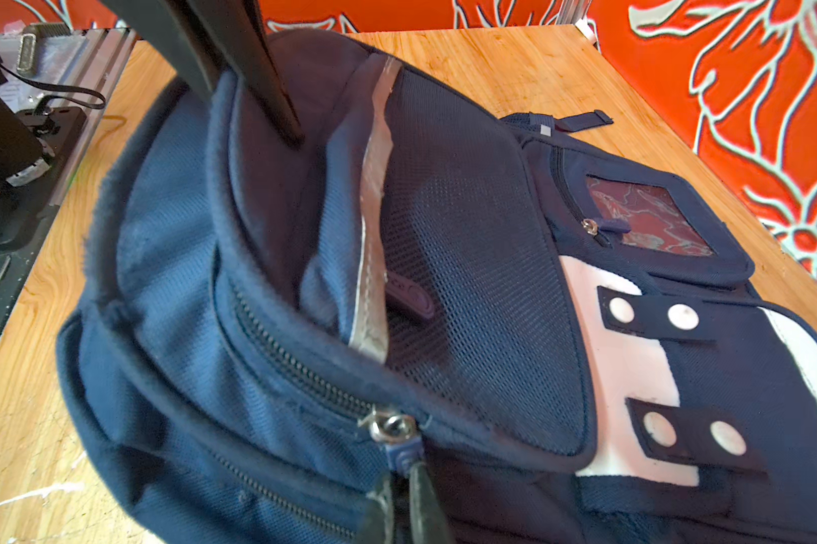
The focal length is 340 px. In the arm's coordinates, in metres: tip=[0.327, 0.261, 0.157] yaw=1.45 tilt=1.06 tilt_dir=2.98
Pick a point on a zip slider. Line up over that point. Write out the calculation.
Zip slider: at (391, 426)
Where the gripper would land: (398, 483)
Offset right in the picture ≈ -0.002 m
Offset up in the picture ≈ 0.009 m
Picture right, in the arm's axes = (cos(yaw), sin(yaw)) = (cos(1.45), sin(1.45)) = (0.121, 0.993)
Picture up, in the arm's axes = (-sin(yaw), cos(yaw)) = (-0.993, 0.121)
Move = offset right * picture right + offset up * picture up = -0.002 * (0.121, 0.993) + 0.009 * (-0.993, 0.121) = (-0.009, -0.001) m
New position = tip + move = (0.327, 0.261) + (-0.009, -0.001) = (0.318, 0.260) m
Length of the move = sqrt((-0.009)^2 + (-0.001)^2) = 0.009 m
Lined up before moving (within 0.02 m)? 0.009 < 0.02, so yes
